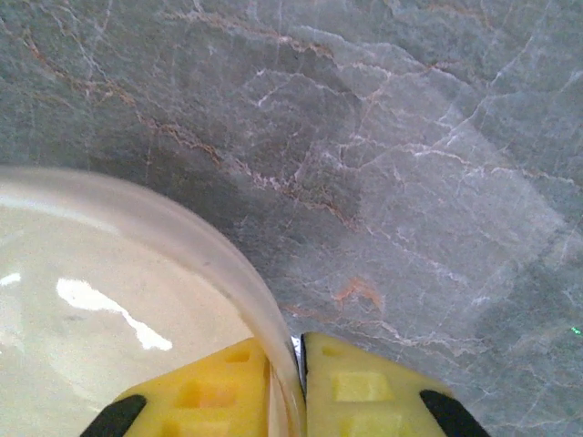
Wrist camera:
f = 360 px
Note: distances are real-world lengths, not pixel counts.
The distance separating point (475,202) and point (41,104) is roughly 14.3 cm.
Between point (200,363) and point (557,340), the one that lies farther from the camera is point (557,340).
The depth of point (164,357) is 12.6 cm.
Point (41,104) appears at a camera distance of 10.9 cm.
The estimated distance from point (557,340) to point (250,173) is 13.7 cm.
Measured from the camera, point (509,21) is 10.1 cm away.
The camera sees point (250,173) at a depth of 11.7 cm.
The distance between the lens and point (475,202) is 12.0 cm.
